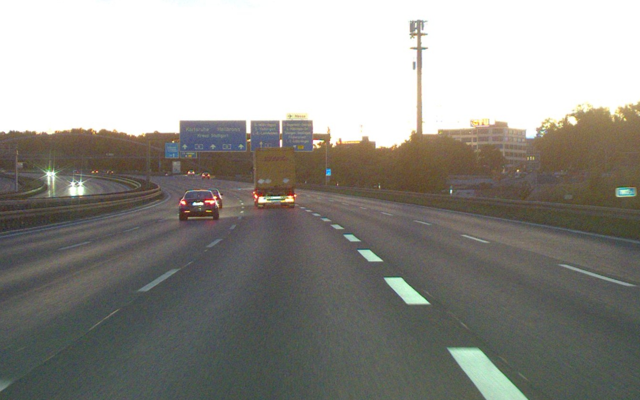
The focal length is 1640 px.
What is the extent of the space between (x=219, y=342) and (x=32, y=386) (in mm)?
3780

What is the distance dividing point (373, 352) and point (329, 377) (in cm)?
212

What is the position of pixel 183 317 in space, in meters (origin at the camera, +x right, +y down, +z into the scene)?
(-1.64, 1.40, 19.65)

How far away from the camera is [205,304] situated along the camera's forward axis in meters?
21.6

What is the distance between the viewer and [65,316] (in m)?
19.6

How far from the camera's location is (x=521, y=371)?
1376cm

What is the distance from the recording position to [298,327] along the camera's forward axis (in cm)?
1807

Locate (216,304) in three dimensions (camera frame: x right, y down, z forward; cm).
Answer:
(-137, 137, 2166)

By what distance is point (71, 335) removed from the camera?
17.2 m

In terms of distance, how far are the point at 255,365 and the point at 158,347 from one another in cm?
186

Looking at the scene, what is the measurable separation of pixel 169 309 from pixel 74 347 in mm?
4714

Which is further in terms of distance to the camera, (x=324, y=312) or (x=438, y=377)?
(x=324, y=312)

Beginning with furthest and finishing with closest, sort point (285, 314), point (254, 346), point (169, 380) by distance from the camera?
point (285, 314)
point (254, 346)
point (169, 380)

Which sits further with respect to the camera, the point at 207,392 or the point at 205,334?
the point at 205,334

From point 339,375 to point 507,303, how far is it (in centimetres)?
835

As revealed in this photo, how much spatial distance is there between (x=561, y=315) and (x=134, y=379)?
25.0ft

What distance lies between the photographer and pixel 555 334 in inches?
679

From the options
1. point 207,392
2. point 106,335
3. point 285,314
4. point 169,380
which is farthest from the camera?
point 285,314

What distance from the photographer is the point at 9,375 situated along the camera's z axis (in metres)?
13.6

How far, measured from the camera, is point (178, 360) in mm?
14732

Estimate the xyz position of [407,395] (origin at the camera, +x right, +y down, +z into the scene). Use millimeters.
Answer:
(646, 1437, 12175)

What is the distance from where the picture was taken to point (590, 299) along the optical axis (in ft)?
72.8

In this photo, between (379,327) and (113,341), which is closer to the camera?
(113,341)
